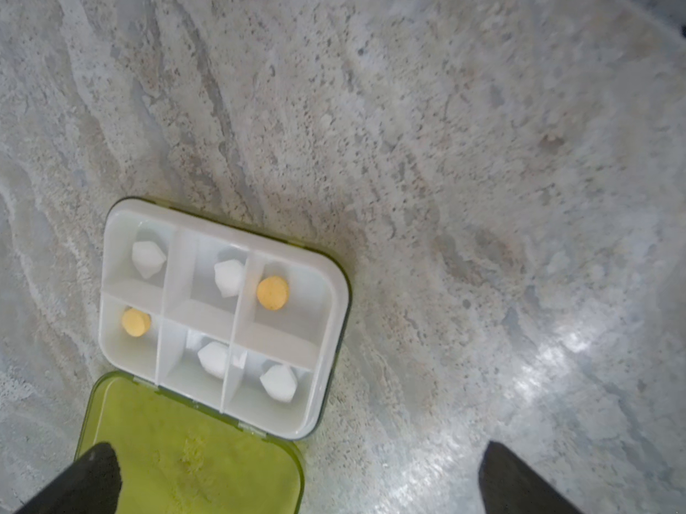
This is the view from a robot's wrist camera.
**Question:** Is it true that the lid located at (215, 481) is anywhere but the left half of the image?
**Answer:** no

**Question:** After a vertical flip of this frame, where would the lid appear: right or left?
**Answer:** left

